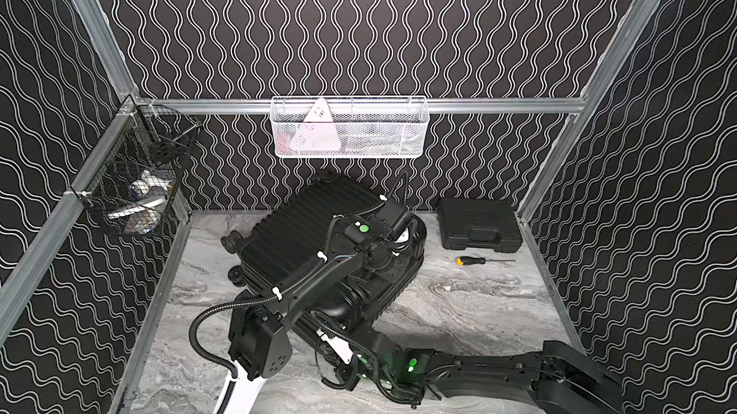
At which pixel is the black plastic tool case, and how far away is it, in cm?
(486, 224), 112.6 cm
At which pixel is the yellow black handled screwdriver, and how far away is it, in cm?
(462, 260), 107.7 cm
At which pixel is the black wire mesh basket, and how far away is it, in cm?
(132, 187), 85.5 cm
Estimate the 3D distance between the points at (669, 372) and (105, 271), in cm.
123.8
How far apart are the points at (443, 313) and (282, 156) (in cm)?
61.0
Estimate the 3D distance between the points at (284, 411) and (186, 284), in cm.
47.3
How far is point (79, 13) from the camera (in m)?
0.768
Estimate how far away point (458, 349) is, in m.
0.925
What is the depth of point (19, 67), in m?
0.608
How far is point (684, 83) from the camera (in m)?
0.684
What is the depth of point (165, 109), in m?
0.932
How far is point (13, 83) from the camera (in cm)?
59.8
